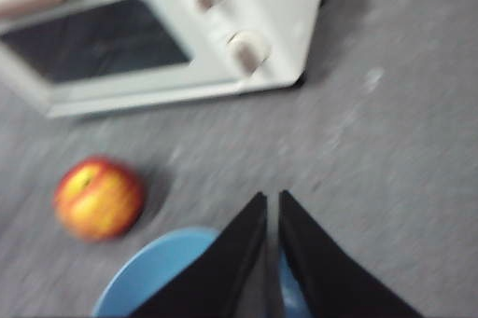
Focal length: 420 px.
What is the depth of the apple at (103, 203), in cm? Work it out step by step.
Actual size ~ 7.6 cm
Edge pixels: (68, 172), (129, 226)
Size in pixels = sqrt((129 - 68)**2 + (226 - 172)**2) = 81 px
Depth = focal length * actual size / size in pixels = 420 * 7.6 / 81 = 39.4 cm
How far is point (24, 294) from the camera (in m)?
0.395
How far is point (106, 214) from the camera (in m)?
0.362
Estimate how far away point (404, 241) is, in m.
0.287
